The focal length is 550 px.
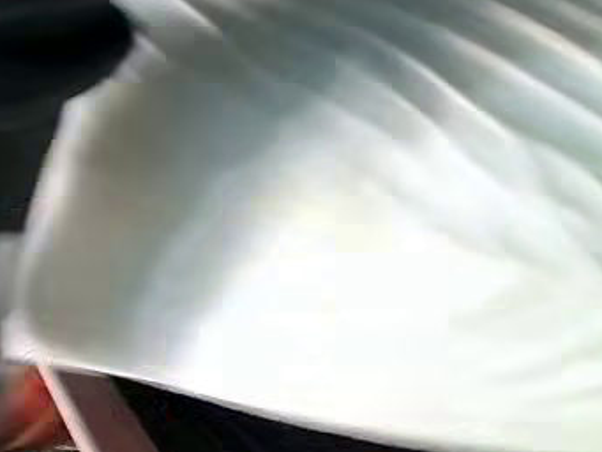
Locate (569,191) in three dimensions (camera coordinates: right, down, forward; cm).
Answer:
(3.9, -0.5, 8.0)

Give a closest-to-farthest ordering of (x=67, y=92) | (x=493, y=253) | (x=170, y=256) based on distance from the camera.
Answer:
(x=67, y=92) → (x=493, y=253) → (x=170, y=256)

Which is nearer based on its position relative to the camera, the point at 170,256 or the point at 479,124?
the point at 479,124

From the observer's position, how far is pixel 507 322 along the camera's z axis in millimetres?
92

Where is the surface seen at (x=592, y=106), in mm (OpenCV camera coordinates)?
(43, -18, 81)

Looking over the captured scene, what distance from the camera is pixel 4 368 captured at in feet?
0.25

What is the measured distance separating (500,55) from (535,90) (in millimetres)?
34

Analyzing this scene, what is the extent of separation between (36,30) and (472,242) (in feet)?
0.22

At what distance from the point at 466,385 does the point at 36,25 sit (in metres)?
0.08

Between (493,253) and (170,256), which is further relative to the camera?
(170,256)

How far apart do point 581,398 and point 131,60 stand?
0.278 feet

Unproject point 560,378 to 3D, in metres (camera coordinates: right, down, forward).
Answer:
(0.044, 0.026, 0.095)

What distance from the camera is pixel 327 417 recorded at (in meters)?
0.10

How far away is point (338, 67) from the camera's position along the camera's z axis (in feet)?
0.34

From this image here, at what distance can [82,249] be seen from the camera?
0.09m

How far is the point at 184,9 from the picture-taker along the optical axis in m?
0.07

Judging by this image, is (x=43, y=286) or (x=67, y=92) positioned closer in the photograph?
(x=67, y=92)

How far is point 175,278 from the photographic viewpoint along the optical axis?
0.11 metres

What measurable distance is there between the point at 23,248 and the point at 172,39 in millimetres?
37

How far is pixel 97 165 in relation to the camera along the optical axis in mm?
84

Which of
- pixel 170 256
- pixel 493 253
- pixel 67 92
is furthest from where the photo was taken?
pixel 170 256

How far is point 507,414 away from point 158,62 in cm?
7.6

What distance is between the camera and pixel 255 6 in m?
0.08
